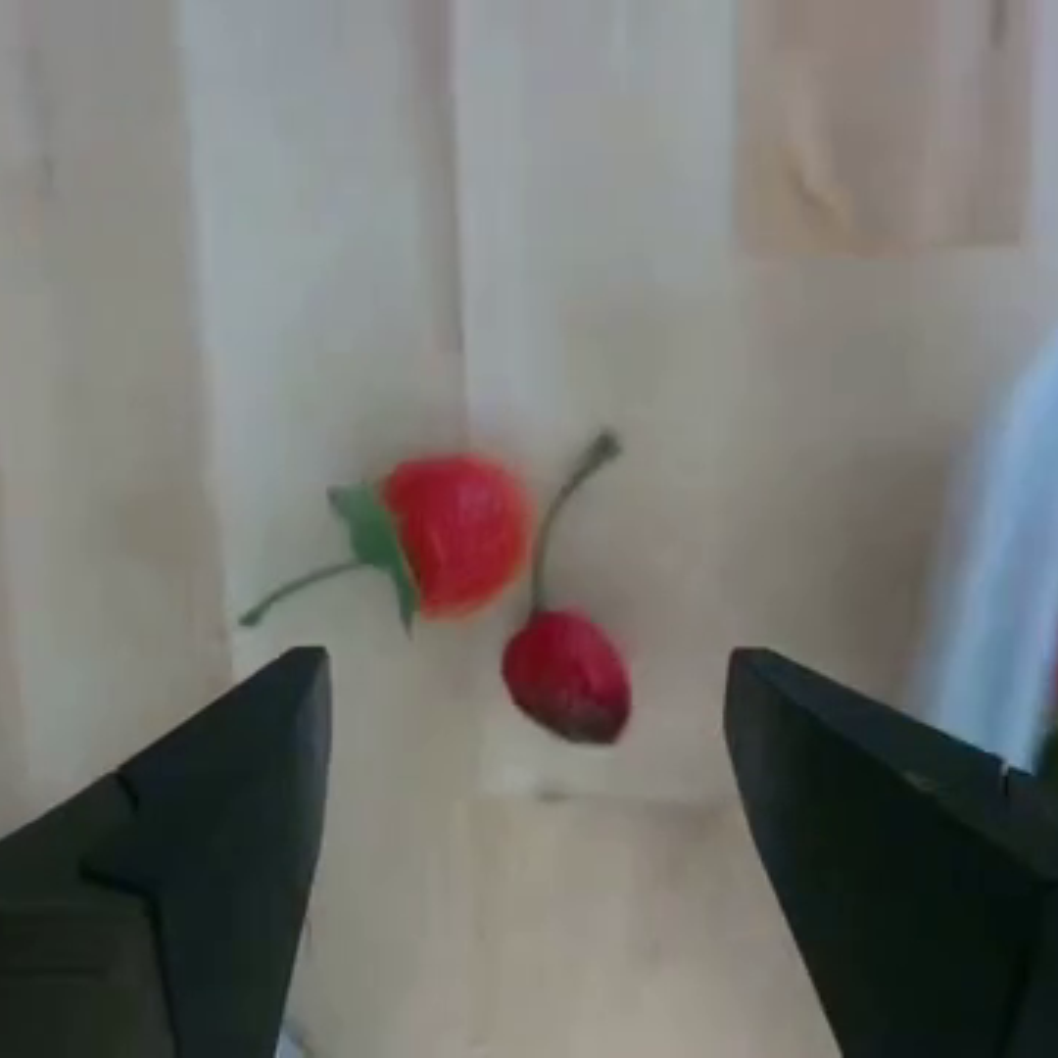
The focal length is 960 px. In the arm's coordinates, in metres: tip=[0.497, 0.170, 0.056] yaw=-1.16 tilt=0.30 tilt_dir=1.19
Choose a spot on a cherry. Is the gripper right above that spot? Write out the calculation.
Cherry: at (562, 677)
Going straight down, the gripper lands at: (597, 590)
Error right in the image ~ -0.004 m
Error up in the image ~ -0.011 m
Image right, in the arm's axes = (cos(yaw), sin(yaw)) = (cos(-1.16), sin(-1.16)) = (0.399, -0.917)
Image up, in the arm's axes = (-sin(yaw), cos(yaw)) = (0.917, 0.399)
Move = error right * image right + error up * image up = -0.004 * (0.399, -0.917) + (-0.011) * (0.917, 0.399) = (-0.012, -0.001) m
New position = tip + move = (0.497, 0.170) + (-0.012, -0.001) = (0.485, 0.169) m
Distance to move = sqrt((-0.012)**2 + (-0.001)**2) = 0.012 m
Lined up (within 0.02 m)? 0.012 < 0.02, so yes
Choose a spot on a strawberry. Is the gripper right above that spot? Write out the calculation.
Strawberry: at (454, 530)
Going straight down, the gripper lands at: (597, 590)
Error right in the image ~ -0.021 m
Error up in the image ~ 0.012 m
Image right, in the arm's axes = (cos(yaw), sin(yaw)) = (cos(-1.16), sin(-1.16)) = (0.399, -0.917)
Image up, in the arm's axes = (-sin(yaw), cos(yaw)) = (0.917, 0.399)
Move = error right * image right + error up * image up = -0.021 * (0.399, -0.917) + 0.012 * (0.917, 0.399) = (0.003, 0.024) m
New position = tip + move = (0.497, 0.170) + (0.003, 0.024) = (0.500, 0.194) m
Distance to move = sqrt(0.003**2 + 0.024**2) = 0.024 m
Lined up (within 0.02 m)? 0.024 >= 0.02, so no
